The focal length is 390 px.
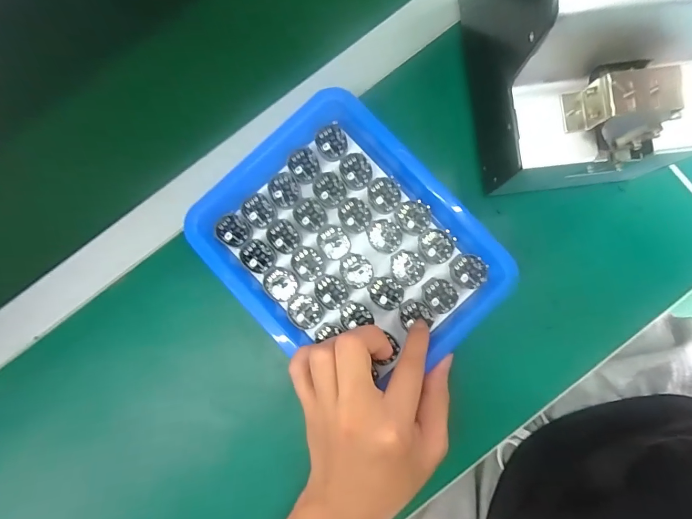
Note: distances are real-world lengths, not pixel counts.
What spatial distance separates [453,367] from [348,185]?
186mm

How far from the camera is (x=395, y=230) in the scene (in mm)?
313

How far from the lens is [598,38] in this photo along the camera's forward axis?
9.17 inches

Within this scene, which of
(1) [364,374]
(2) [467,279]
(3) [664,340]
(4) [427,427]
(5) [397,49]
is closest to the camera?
(1) [364,374]

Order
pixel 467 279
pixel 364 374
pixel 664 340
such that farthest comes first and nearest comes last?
1. pixel 664 340
2. pixel 467 279
3. pixel 364 374

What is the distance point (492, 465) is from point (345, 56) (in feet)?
1.407

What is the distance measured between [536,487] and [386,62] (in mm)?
407

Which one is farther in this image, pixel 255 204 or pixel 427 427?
pixel 255 204

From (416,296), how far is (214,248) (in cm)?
16.5

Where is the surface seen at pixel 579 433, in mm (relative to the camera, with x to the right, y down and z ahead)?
(227, 169, 375)

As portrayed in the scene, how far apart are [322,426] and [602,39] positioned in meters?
0.297

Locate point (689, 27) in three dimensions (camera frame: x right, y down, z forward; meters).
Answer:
(0.196, -0.133, 0.218)

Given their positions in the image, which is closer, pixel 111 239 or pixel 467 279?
pixel 467 279

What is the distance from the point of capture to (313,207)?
1.045 ft

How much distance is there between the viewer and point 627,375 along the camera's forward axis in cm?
39.1

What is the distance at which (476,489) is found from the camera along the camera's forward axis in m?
0.406

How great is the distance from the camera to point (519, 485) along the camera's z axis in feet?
1.214

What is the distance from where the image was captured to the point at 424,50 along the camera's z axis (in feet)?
1.101

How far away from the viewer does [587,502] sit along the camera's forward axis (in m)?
0.316

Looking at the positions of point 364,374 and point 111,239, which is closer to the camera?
point 364,374

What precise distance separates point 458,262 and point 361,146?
0.410 feet

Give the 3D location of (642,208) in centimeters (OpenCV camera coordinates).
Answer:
(24.4, -4.2, 31.6)

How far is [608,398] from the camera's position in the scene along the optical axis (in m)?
0.391
